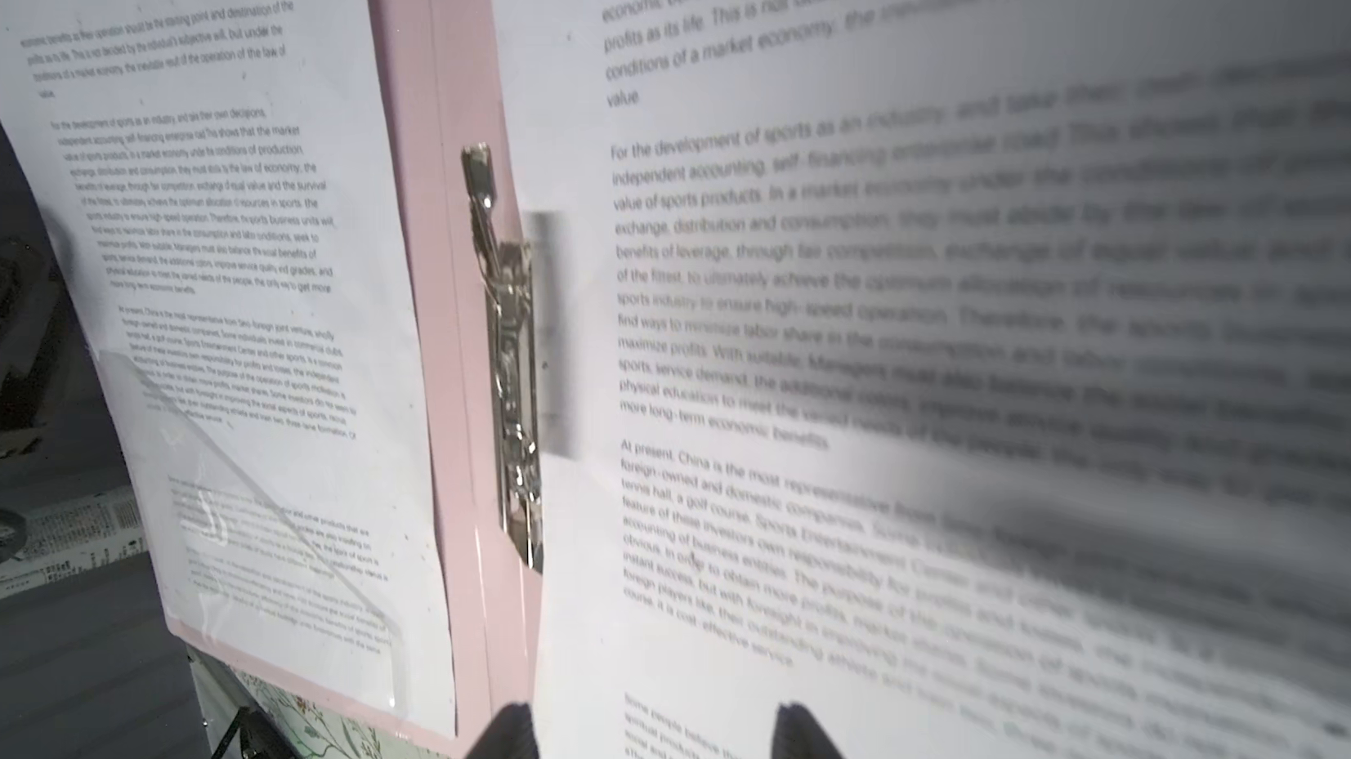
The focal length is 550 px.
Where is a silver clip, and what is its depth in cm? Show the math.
Position in the image: (505, 258)
Edge pixels: (491, 155), (534, 569)
Size in the image = sqrt((534 - 491)^2 + (569 - 155)^2) = 416 px
Actual size ≈ 11.8 cm
Depth = focal length * actual size / size in the image = 550 * 11.8 / 416 = 15.6 cm
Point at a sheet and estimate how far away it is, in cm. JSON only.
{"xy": [1006, 350], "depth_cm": 9.8}
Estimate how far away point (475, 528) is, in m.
0.196
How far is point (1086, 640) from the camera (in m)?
0.101
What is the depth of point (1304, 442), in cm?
8.1
